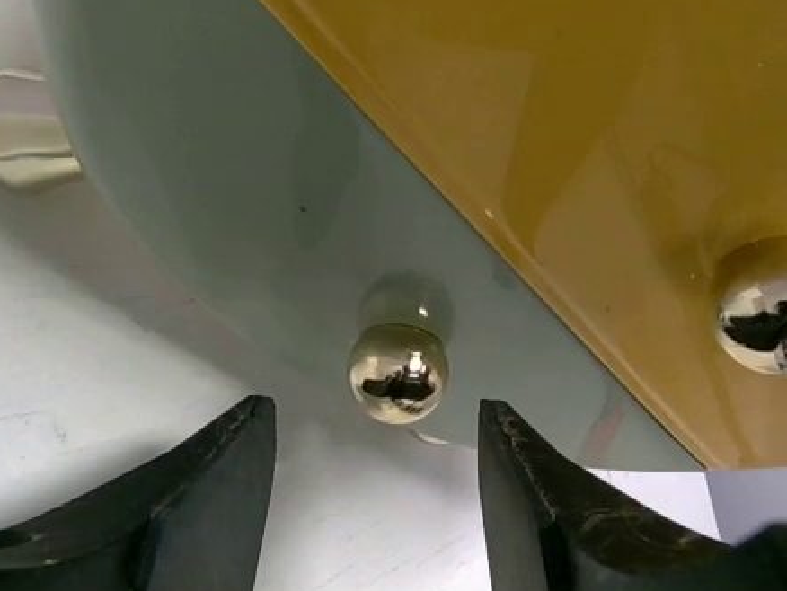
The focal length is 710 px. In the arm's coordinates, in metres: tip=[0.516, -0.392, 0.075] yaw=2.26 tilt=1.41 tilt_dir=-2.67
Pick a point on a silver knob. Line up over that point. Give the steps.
Silver knob: at (399, 367)
Spot straight below the gripper: (196, 452)
Gap right in the picture ≈ 0.001 m
Gap up in the picture ≈ 0.009 m
Picture right, in the arm's axes = (cos(yaw), sin(yaw)) = (cos(2.26), sin(2.26)) = (-0.636, 0.772)
Picture up, in the arm's axes = (-sin(yaw), cos(yaw)) = (-0.772, -0.636)
Move = gap right × picture right + gap up × picture up = 0.001 × (-0.636, 0.772) + 0.009 × (-0.772, -0.636) = (-0.008, -0.005) m
New position = tip + move = (0.516, -0.392) + (-0.008, -0.005) = (0.508, -0.397) m
Distance to move = √((-0.008)² + (-0.005)²) = 0.009 m
Lined up to begin with (within 0.02 m)? 0.009 < 0.02, so yes
